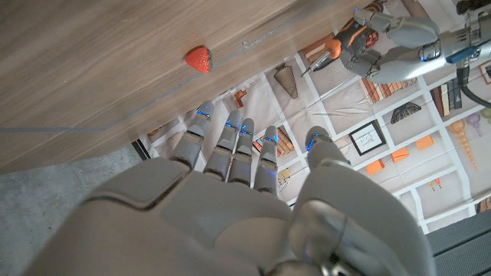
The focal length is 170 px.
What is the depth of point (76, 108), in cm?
30.6
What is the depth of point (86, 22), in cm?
17.9
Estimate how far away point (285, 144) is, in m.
0.69
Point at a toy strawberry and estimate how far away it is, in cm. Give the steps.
Position in the image: (198, 58)
Edge pixels: (189, 51), (212, 65)
Size in pixels = √((212 − 189)² + (65 − 51)²) = 27 px
Real size ≈ 4.7 cm
Distance = focal length × real size ÷ size in pixels = 170 × 4.7 ÷ 27 = 29.6 cm
